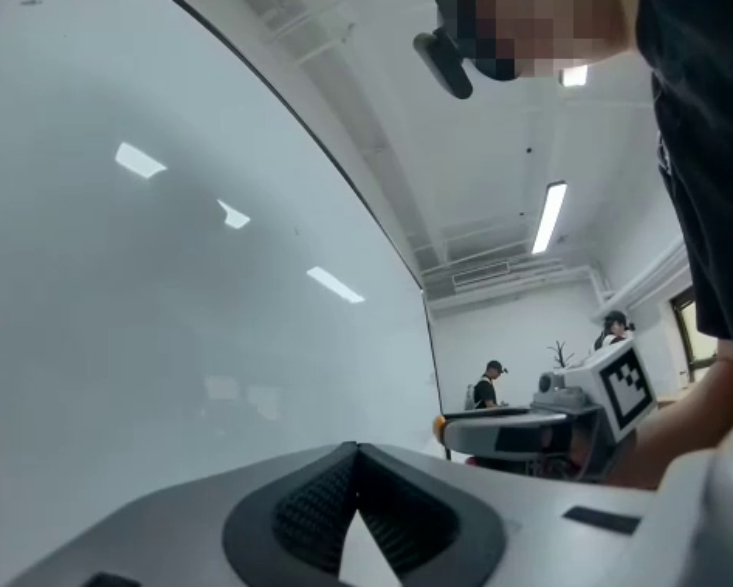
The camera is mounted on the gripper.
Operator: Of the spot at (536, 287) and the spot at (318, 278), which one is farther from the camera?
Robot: spot at (536, 287)
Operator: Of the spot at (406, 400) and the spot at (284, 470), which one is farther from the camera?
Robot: spot at (406, 400)
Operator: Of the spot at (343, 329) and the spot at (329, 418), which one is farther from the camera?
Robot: spot at (343, 329)
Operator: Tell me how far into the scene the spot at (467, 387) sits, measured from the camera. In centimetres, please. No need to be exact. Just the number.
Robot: 338
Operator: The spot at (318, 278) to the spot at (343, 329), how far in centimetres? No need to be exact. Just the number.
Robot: 8
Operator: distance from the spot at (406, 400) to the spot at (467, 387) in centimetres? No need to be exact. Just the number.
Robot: 349
